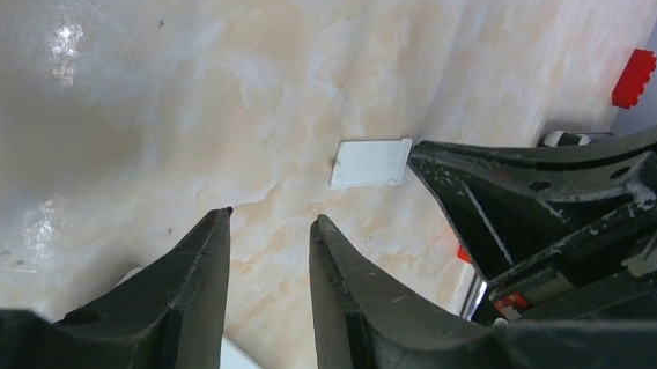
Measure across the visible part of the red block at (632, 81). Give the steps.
True size ~ 7.2 cm
Edges: (620, 107), (648, 51)
Apparent size = sqrt((648 - 620)**2 + (107 - 51)**2) = 63 px
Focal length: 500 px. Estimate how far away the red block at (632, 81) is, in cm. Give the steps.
Depth = focal length * true size / apparent size = 500 * 7.2 / 63 = 57.1 cm
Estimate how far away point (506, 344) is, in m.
0.03
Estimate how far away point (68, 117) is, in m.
0.14
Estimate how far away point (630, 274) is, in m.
0.18
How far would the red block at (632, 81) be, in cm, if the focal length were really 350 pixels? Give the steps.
Depth = focal length * true size / apparent size = 350 * 7.2 / 63 = 40.0 cm
